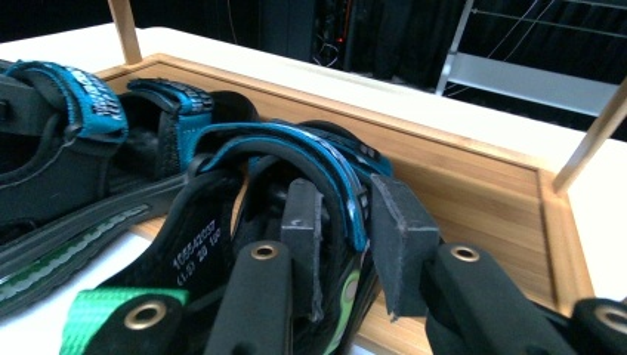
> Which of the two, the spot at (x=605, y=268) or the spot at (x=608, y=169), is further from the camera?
The spot at (x=608, y=169).
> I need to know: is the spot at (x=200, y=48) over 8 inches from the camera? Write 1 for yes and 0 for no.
1
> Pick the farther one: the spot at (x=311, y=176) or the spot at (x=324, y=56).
The spot at (x=324, y=56).
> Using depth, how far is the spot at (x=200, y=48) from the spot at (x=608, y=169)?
20.7 inches.
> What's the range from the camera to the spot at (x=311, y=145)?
4.4 inches.
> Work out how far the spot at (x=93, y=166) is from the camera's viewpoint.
6.4 inches.
